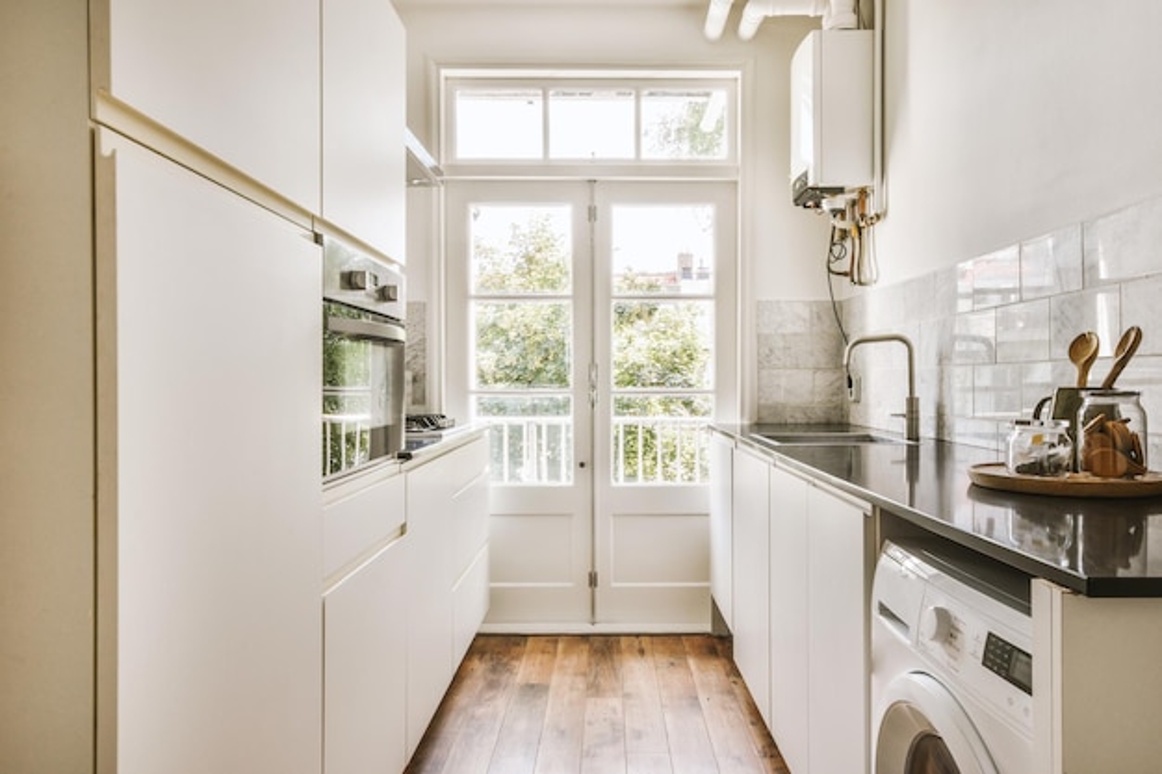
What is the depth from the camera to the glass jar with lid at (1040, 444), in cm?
111.6
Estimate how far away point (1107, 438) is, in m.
1.088
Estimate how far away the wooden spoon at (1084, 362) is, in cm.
118.5
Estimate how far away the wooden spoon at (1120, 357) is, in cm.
109.3
